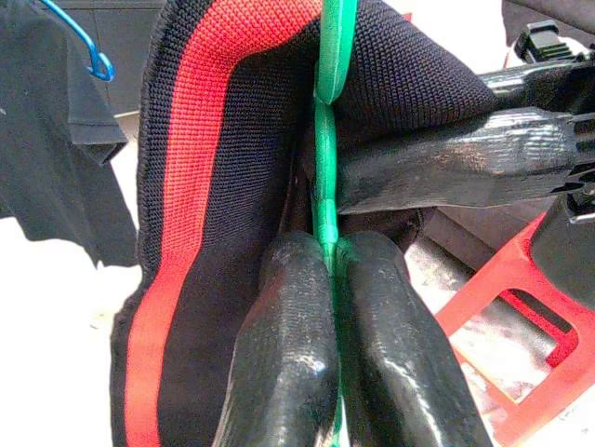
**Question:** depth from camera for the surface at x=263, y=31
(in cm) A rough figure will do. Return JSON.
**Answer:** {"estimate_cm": 8}

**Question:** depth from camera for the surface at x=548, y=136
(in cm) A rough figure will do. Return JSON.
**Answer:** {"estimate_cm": 10}

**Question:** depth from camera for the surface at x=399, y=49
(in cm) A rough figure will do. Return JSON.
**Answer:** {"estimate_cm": 8}

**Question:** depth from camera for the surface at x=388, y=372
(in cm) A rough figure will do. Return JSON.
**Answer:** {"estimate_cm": 5}

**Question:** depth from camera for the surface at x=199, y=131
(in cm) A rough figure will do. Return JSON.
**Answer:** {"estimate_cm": 9}

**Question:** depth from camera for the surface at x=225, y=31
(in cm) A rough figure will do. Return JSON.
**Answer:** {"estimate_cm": 8}

